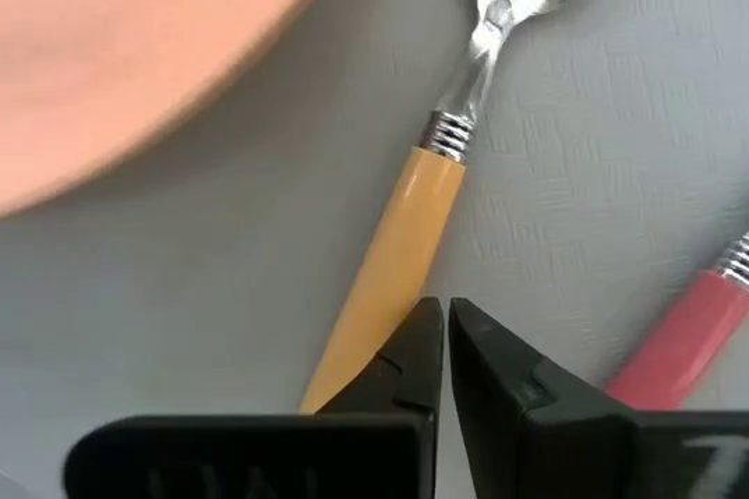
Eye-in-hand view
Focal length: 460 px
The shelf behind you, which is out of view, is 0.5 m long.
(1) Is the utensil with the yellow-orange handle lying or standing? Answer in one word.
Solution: Lying
(2) sideways + vertical offset from gripper axis to the spot at 384,269
(Unit: cm)
Solution: left 1.7 centimetres, up 1.2 centimetres
(3) gripper axis vs the spot at 692,329: inside 3 centimetres?
Solution: no
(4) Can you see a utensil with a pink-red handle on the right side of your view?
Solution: Yes, a utensil with a pink-red handle is partly in view on the right.
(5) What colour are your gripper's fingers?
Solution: Black
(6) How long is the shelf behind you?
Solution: 0.5 m
